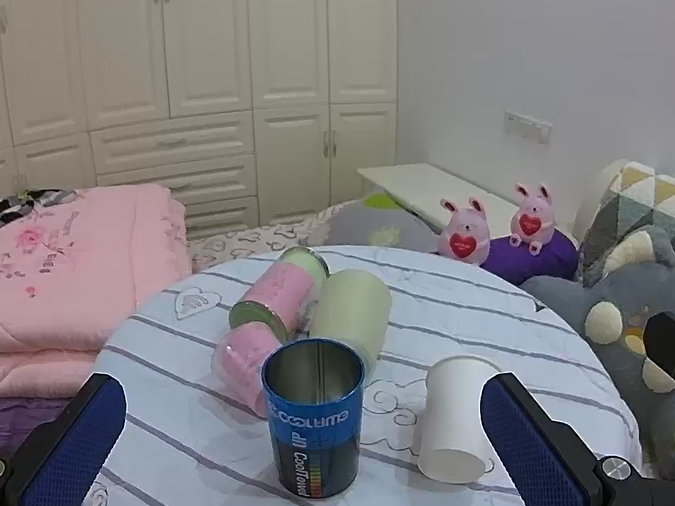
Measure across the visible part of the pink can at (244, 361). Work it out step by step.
True size ≈ 7.2 cm
Edge pixels: (236, 399), (253, 322)
Apparent size = √((253 - 236)² + (399 - 322)²) = 79 px
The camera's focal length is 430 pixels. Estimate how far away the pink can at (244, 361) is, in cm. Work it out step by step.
Depth = focal length · true size / apparent size = 430 · 7.2 / 79 = 39.2 cm
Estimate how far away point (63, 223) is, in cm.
117.2
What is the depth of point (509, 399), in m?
0.09
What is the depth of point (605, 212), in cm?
89.7
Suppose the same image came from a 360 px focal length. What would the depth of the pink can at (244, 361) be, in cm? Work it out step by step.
Depth = focal length · true size / apparent size = 360 · 7.2 / 79 = 32.8 cm
